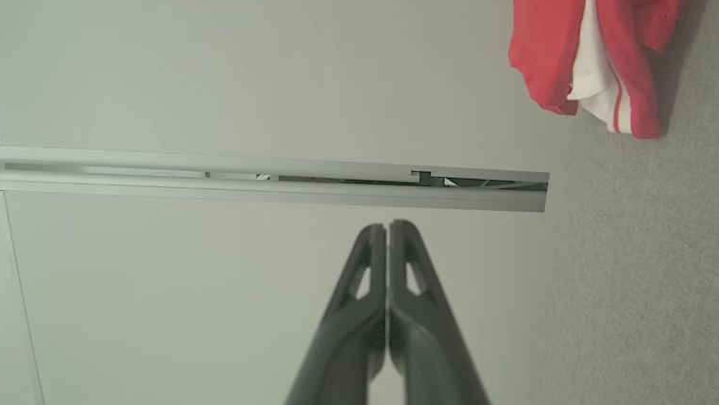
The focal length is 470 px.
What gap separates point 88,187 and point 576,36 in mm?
595

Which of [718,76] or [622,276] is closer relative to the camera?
[718,76]

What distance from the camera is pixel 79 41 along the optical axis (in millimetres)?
547

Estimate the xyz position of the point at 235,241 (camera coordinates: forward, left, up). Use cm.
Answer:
(63.5, 16.2, -5.1)

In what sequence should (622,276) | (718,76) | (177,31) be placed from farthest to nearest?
(177,31) → (622,276) → (718,76)

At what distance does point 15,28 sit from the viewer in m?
0.545

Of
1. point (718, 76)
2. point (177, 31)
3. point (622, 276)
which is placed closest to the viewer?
point (718, 76)

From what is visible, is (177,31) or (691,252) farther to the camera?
(177,31)

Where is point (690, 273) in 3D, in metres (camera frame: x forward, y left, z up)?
(0.227, -0.164, -0.035)

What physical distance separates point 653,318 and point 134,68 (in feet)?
1.863

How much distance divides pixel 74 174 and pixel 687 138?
25.80 inches

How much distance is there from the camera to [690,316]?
0.227 m

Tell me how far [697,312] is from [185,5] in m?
0.548

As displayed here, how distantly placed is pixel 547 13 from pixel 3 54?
61.3cm

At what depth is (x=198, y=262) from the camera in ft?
2.118

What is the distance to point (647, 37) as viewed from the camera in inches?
9.15

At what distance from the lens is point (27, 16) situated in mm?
539

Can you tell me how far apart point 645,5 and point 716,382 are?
185mm

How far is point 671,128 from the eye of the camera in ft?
0.798

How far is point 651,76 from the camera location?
0.258 m

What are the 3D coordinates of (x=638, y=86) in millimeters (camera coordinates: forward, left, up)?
(242, -151, 62)

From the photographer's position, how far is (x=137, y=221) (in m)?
0.630
